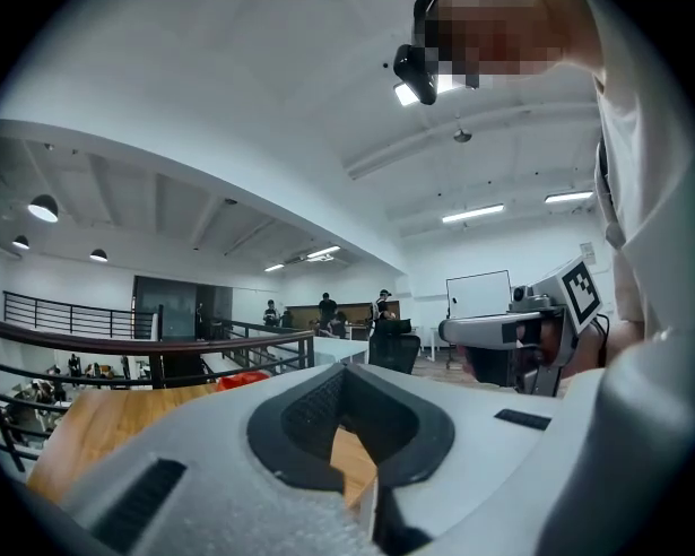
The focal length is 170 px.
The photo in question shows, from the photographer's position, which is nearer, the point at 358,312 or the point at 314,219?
the point at 314,219

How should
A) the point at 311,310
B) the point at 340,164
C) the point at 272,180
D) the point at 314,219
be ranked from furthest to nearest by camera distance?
1. the point at 311,310
2. the point at 340,164
3. the point at 314,219
4. the point at 272,180

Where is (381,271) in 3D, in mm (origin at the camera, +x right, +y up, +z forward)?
(1098, 203, 5476)

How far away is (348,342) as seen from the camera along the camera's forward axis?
2430 millimetres

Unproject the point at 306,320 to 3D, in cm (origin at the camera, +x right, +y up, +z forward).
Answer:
(-153.7, -160.9, 624.2)

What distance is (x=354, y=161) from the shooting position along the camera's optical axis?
260.0 centimetres

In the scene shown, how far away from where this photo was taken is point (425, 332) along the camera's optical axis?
440.0 cm

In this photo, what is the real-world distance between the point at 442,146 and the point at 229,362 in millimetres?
5631

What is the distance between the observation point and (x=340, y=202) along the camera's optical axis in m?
2.42

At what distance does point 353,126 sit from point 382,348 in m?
2.92

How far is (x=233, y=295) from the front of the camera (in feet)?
18.93

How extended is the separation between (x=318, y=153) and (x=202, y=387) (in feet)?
9.21

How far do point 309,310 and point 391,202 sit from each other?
4614 mm

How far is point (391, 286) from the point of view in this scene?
207.15 inches

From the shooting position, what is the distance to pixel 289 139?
166.6cm

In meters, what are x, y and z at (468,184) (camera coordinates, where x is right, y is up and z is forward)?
(2.537, 1.953, 2.912)

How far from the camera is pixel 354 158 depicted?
2.56 meters

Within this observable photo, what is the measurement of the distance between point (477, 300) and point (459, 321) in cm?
375.0

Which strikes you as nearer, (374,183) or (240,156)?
(240,156)

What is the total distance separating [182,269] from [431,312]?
26.834 ft

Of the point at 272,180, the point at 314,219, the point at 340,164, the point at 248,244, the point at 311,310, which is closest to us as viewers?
the point at 272,180

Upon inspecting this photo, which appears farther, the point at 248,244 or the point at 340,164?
the point at 248,244

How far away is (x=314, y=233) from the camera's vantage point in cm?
208.0
